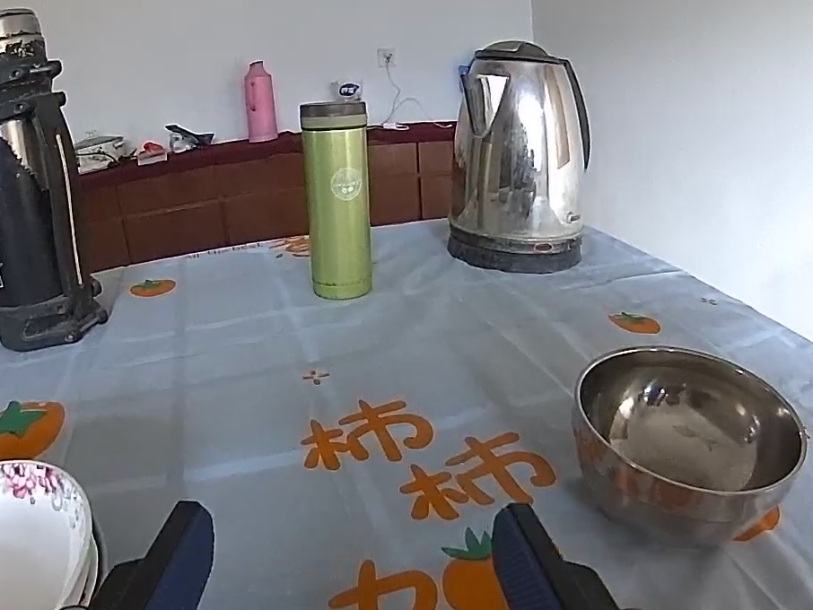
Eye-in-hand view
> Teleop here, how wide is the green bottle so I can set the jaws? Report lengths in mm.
approx. 56 mm
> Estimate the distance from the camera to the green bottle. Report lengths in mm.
approx. 455 mm
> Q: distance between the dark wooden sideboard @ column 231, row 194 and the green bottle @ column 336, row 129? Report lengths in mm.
approx. 1766 mm
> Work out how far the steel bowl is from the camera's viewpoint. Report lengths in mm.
approx. 246 mm
